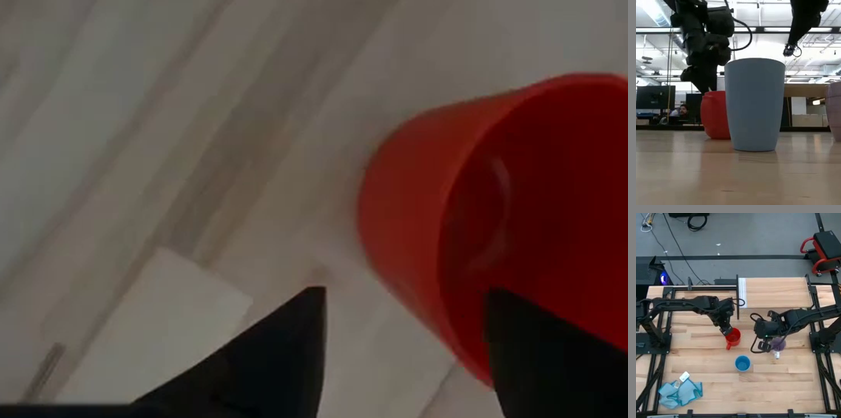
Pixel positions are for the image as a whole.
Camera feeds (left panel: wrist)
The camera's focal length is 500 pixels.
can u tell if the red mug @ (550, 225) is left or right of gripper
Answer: right
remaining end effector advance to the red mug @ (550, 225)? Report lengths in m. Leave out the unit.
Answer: 0.088
